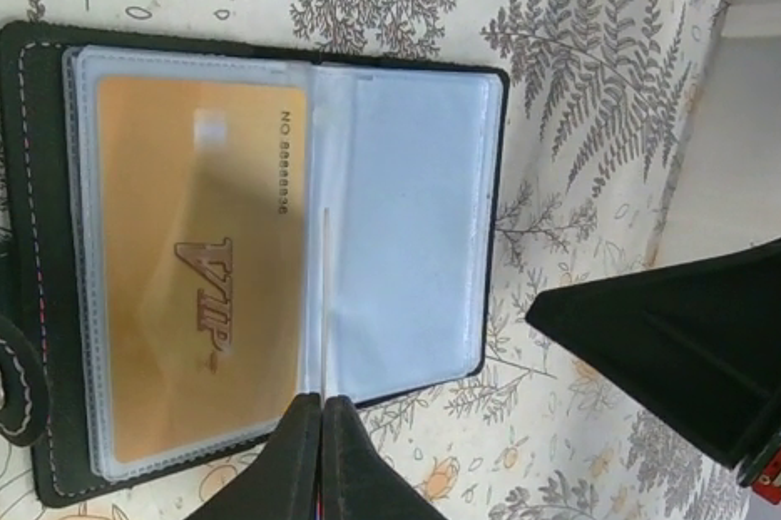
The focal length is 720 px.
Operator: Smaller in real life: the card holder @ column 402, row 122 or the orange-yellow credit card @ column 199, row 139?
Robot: The orange-yellow credit card.
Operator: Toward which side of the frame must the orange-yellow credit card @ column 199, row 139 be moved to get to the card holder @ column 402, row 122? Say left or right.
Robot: Right.
